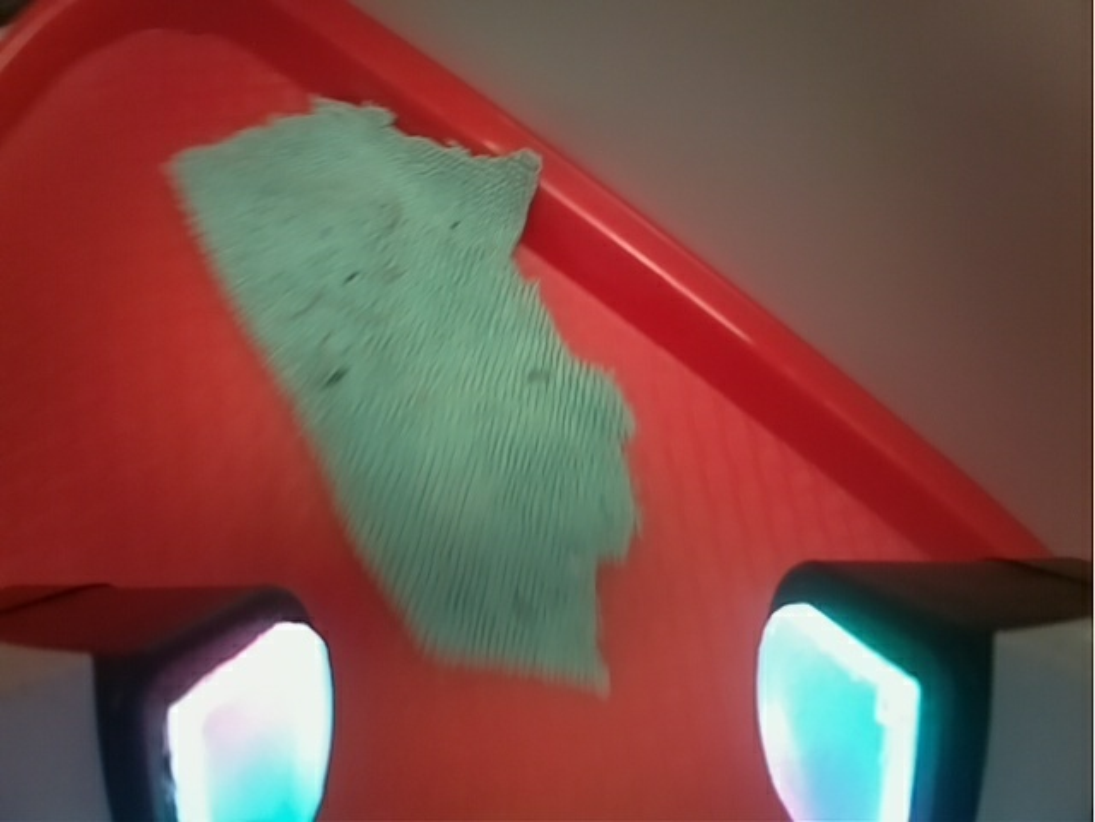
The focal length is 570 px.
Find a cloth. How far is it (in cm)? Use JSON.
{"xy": [430, 411], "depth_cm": 13.7}
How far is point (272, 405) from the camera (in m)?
0.136
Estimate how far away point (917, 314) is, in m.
0.175
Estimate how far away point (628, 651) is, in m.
0.144
